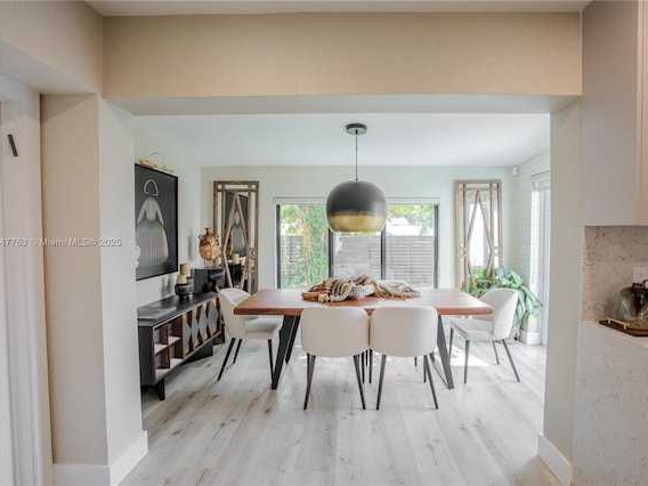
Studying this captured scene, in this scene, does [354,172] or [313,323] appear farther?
[354,172]

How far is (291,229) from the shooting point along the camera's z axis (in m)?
4.93

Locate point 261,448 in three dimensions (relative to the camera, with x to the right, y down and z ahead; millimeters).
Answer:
(-384, 1288, 2127)

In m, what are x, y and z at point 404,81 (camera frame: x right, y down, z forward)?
(0.40, -0.79, 1.63)

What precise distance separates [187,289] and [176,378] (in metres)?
0.85

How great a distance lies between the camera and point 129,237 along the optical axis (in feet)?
6.42

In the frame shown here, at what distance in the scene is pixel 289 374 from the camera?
3.25m

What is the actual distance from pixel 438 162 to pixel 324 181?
1584 millimetres

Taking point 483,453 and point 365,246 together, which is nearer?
point 483,453

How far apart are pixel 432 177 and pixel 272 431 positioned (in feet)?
12.3

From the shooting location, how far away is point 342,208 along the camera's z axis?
2769 mm

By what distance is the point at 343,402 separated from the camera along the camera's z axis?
2.69m

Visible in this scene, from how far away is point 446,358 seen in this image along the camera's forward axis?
291 centimetres

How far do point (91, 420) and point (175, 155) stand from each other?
2941 millimetres

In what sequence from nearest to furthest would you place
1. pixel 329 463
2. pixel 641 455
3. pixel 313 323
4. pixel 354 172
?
pixel 641 455, pixel 329 463, pixel 313 323, pixel 354 172

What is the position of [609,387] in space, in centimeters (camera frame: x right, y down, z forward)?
(128, 65, 145)

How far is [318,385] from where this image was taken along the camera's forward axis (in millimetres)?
3012

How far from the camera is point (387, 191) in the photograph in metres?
4.74

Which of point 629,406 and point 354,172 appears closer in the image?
point 629,406

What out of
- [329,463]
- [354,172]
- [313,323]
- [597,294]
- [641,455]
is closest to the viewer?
[641,455]

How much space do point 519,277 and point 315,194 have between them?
2.92 metres

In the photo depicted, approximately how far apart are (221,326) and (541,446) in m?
3.26

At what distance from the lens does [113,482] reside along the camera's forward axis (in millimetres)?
1812
